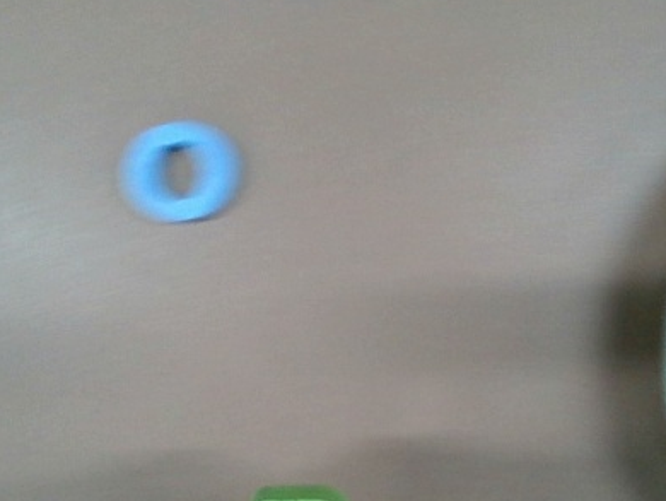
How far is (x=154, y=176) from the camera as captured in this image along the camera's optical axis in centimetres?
21.7

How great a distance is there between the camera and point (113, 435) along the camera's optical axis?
0.219m

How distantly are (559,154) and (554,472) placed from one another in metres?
0.108

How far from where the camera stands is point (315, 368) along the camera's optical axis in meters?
0.220

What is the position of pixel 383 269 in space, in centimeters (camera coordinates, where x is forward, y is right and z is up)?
(22.1, 1.7, -0.7)

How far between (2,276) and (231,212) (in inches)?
3.09

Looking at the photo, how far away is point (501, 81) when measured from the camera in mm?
222

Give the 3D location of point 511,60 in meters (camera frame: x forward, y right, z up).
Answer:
(0.222, 0.058, 0.061)

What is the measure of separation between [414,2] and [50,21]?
0.117 meters

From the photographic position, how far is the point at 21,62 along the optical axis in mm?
220

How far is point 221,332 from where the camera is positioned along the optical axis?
220 mm

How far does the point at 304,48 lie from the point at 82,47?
7.1 cm

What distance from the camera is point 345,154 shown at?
0.724ft

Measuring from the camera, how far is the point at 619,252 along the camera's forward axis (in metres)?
0.222

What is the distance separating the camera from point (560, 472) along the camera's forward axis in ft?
0.725

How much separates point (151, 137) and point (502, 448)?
0.511 feet

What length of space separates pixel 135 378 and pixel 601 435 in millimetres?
160

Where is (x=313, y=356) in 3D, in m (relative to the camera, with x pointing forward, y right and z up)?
(0.220, -0.007, -0.036)
